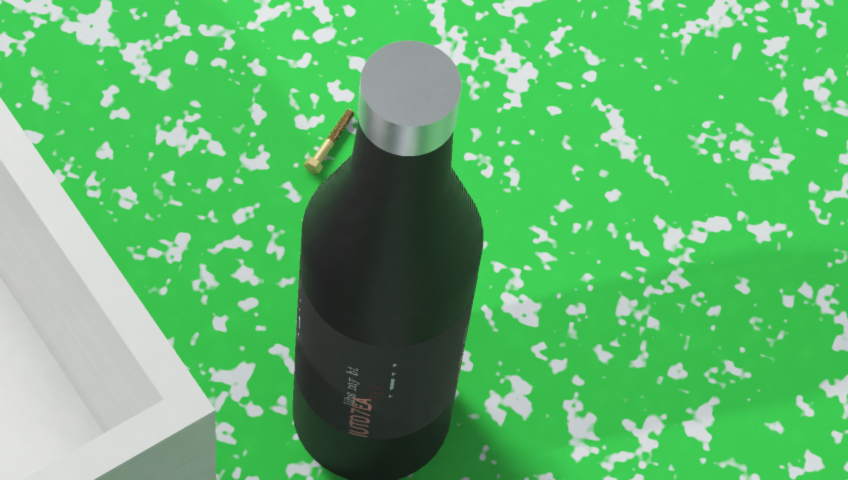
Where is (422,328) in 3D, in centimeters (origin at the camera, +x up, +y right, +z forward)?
(-2.9, 0.0, 81.3)

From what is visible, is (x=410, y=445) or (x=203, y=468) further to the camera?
(x=410, y=445)

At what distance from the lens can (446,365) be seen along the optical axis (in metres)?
0.854

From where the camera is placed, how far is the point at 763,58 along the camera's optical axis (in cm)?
102.4

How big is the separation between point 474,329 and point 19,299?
17.3 cm

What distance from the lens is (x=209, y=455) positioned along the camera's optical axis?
0.829 meters

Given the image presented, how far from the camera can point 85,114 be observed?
0.989 m

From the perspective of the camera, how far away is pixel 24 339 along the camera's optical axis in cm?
93.6

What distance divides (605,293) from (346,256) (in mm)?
201

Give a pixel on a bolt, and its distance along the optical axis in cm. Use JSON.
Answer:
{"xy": [328, 144], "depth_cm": 98.4}

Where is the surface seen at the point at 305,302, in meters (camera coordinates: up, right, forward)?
(-0.021, -0.040, 0.832)

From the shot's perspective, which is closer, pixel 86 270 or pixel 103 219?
pixel 86 270

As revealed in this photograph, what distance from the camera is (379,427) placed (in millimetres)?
877

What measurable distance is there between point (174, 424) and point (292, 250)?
0.180 metres

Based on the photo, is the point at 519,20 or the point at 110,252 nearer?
the point at 110,252

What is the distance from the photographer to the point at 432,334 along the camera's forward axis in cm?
82.1

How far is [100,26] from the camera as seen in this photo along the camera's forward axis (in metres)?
1.009

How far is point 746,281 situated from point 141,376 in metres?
0.272
